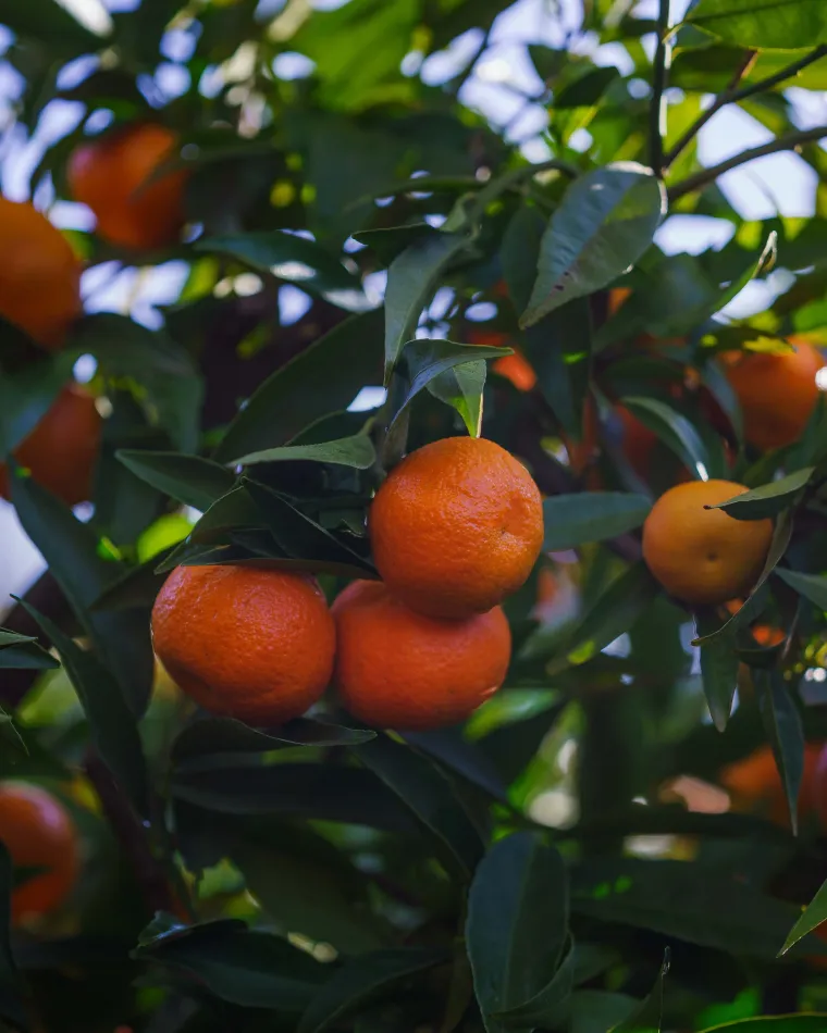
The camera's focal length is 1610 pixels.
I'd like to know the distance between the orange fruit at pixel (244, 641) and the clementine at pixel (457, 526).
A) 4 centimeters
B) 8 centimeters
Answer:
B
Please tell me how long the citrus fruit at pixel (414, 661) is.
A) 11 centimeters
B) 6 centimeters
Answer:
B
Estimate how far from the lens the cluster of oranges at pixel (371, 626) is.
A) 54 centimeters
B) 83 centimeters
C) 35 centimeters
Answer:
A
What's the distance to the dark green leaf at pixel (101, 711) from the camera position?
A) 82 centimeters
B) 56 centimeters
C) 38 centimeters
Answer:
B
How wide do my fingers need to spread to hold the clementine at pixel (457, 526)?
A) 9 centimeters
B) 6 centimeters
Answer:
B
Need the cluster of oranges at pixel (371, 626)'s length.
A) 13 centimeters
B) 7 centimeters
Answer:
A
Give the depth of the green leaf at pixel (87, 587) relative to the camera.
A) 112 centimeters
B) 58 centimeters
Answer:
B
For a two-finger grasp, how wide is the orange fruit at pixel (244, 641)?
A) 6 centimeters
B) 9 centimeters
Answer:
A
